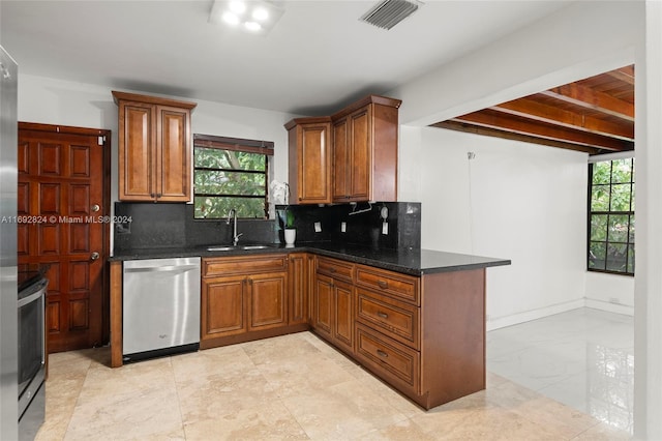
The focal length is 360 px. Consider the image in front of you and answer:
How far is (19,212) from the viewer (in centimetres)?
316

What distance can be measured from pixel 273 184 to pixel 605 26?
3213mm

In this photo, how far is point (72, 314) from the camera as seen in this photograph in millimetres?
3402

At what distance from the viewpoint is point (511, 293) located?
15.2 ft

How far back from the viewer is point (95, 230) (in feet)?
11.4

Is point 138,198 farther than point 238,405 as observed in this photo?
Yes

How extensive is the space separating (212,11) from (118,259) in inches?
81.5

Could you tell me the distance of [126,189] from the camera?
3.30m

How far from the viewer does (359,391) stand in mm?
2580

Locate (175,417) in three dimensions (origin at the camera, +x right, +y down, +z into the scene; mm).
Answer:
(-984, 1245, 2254)

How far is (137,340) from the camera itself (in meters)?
3.05

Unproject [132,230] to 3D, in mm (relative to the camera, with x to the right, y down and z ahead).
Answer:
(-2008, 100, 3615)

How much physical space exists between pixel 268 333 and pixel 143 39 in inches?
111

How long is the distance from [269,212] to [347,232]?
99 cm

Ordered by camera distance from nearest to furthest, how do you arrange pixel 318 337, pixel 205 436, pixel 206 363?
pixel 205 436 < pixel 206 363 < pixel 318 337

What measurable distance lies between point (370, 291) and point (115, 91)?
2916 millimetres

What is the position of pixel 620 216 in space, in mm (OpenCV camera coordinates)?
(4385, -55, 5410)

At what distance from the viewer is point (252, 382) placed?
8.93ft

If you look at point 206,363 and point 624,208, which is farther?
point 624,208

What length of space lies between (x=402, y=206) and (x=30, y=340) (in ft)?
9.96

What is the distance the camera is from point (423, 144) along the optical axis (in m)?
3.95

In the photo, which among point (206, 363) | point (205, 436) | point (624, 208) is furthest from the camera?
point (624, 208)

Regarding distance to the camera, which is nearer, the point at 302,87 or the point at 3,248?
the point at 3,248
